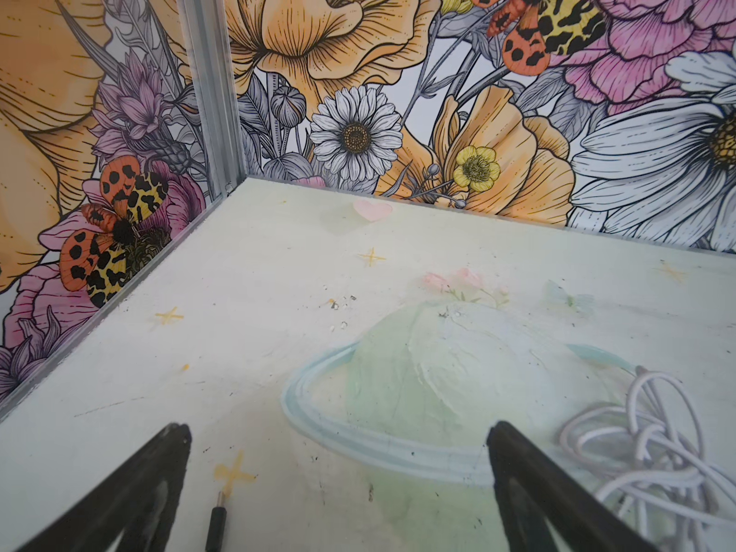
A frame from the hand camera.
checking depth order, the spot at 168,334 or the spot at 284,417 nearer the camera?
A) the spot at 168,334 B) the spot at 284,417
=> B) the spot at 284,417
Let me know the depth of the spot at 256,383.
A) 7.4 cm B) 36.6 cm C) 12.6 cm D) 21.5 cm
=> D) 21.5 cm
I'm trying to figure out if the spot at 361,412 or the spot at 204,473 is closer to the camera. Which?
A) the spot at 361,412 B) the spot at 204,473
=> B) the spot at 204,473
